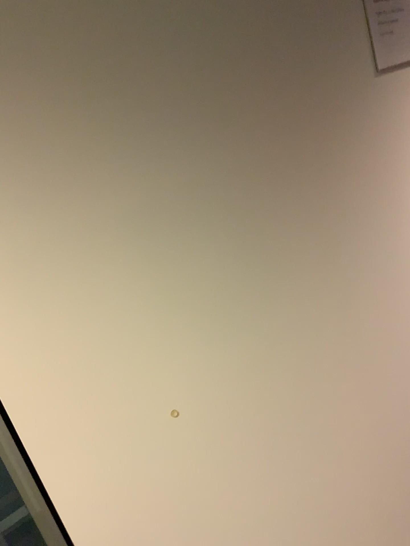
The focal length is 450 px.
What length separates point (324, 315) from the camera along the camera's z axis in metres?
1.00

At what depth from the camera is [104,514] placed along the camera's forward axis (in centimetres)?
71

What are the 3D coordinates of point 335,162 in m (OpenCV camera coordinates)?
(0.29, -0.23, 1.00)

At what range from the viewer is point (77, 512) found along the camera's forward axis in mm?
688

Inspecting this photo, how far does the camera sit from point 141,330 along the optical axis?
739 millimetres

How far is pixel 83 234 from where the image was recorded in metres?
0.68

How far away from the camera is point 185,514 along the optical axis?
0.81 metres

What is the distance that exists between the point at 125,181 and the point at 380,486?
1.00 meters

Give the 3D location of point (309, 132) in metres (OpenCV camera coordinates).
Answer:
(0.22, -0.28, 0.94)

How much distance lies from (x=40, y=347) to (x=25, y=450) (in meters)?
0.15

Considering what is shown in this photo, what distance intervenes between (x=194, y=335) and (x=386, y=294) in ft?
1.91

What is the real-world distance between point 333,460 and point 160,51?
3.03 ft

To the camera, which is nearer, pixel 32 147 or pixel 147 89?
pixel 32 147

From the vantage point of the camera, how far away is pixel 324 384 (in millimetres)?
1006

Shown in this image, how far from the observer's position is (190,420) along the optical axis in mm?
802

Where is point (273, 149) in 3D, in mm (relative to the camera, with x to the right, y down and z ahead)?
(136, -230, 888)

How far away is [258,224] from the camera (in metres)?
0.87

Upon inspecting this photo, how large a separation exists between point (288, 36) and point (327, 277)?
50 centimetres

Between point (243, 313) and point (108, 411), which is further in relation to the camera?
point (243, 313)

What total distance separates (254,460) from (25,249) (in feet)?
1.95

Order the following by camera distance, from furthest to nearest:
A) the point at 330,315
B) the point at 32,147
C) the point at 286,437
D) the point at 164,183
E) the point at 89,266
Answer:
1. the point at 330,315
2. the point at 286,437
3. the point at 164,183
4. the point at 89,266
5. the point at 32,147

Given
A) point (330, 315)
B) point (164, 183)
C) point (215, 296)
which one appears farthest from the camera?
point (330, 315)

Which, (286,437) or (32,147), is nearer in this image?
(32,147)
